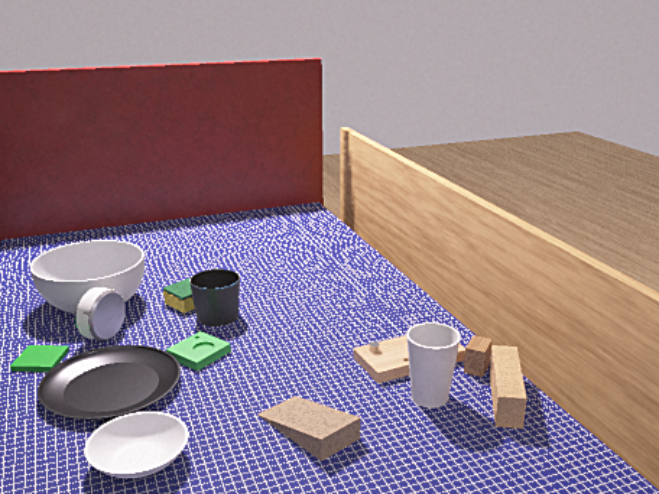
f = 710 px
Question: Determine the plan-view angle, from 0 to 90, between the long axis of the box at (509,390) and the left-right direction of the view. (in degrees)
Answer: 81

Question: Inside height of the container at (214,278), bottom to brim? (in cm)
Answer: 6.8

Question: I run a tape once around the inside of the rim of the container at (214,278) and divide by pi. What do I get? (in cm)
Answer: 8.2

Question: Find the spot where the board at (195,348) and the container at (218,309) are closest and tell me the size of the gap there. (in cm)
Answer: 4.5

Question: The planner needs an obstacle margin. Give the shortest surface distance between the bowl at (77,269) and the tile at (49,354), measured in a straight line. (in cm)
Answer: 9.0

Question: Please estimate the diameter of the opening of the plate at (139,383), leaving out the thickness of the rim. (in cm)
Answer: 19.2

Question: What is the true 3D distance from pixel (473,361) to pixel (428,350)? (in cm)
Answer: 14.6

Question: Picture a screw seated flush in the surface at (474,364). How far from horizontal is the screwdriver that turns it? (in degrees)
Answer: 0

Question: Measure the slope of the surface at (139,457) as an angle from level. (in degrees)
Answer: 0

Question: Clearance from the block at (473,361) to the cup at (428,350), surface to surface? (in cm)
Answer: 5.7

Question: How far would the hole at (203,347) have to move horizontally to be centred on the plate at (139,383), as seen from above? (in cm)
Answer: 14.9

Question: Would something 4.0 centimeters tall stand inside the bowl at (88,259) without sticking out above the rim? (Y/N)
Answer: Y.

